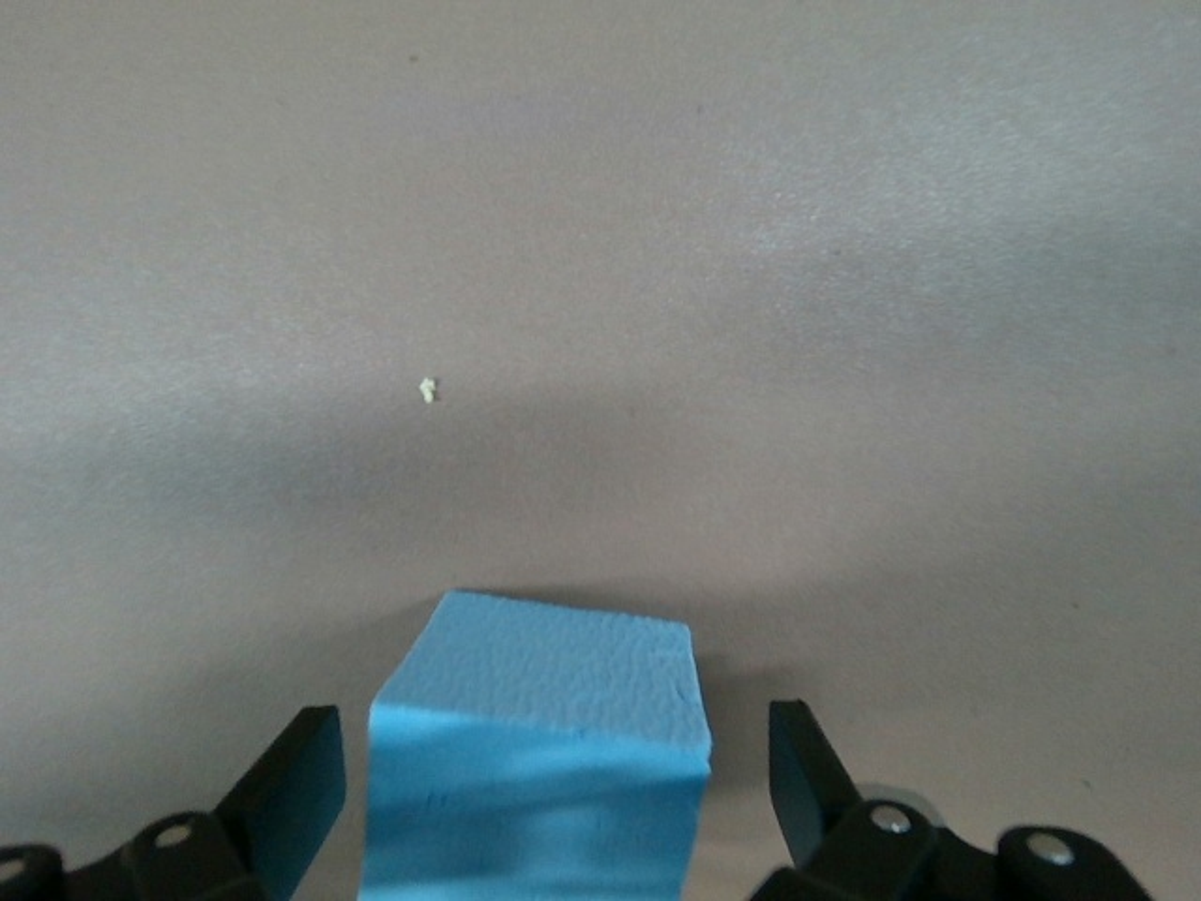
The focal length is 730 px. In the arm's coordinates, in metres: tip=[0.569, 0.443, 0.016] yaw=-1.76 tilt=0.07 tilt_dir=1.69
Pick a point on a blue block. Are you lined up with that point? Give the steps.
Blue block: at (541, 751)
Where the gripper would land: (557, 717)
Error right in the image ≈ 0.003 m
Error up in the image ≈ 0.016 m, after correcting for the viewing angle (in raw pixels, the point is below the landing spot)
Image right, in the arm's axes = (cos(yaw), sin(yaw)) = (cos(-1.76), sin(-1.76)) = (-0.188, -0.982)
Image up, in the arm's axes = (-sin(yaw), cos(yaw)) = (0.982, -0.188)
Move = error right × image right + error up × image up = 0.003 × (-0.188, -0.982) + 0.016 × (0.982, -0.188) = (0.015, -0.006) m
New position = tip + move = (0.569, 0.443) + (0.015, -0.006) = (0.584, 0.437) m
Distance to move = √(0.015² + (-0.006)²) = 0.016 m
Lined up (within 0.02 m)? 0.016 < 0.02, so yes
